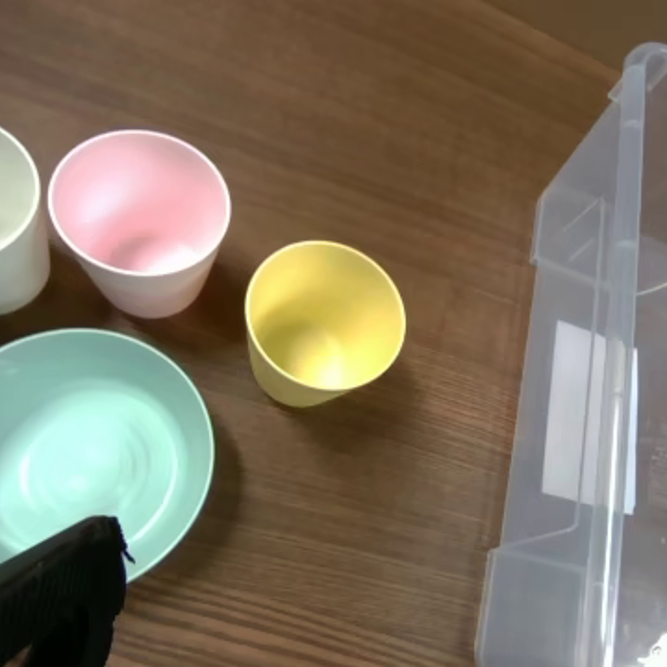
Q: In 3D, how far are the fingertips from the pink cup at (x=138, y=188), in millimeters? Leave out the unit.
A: 283
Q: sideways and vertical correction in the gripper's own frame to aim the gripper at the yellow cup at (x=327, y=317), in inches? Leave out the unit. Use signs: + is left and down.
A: 2.1, 3.0
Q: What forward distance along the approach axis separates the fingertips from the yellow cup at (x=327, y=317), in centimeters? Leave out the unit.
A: 25.3
